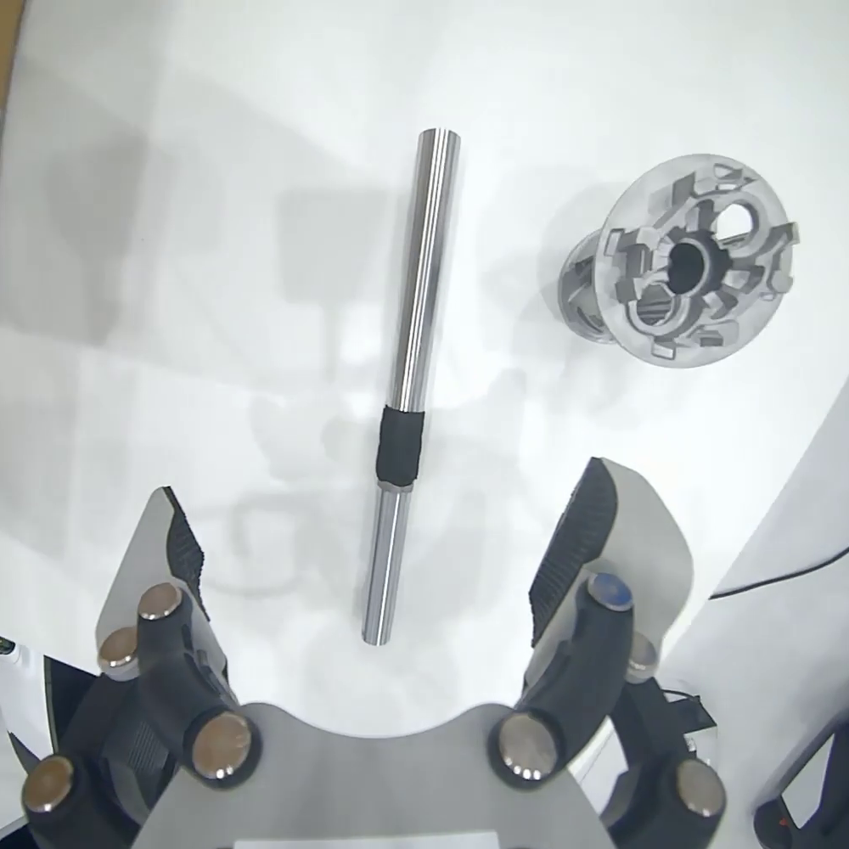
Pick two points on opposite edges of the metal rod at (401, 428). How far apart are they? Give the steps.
Real size ≈ 23.0 cm
Edges: (374, 645), (439, 129)
Size in pixels = √((439 - 374)² + (645 - 129)²) = 520 px
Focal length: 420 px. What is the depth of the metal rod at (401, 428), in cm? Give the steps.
Depth = focal length · real size / size in pixels = 420 · 23.0 / 520 = 18.6 cm
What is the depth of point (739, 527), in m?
0.192
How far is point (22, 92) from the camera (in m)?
0.163
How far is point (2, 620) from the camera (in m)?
0.246
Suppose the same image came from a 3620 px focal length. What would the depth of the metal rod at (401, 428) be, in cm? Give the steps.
Depth = focal length · real size / size in pixels = 3620 · 23.0 / 520 = 160.1 cm
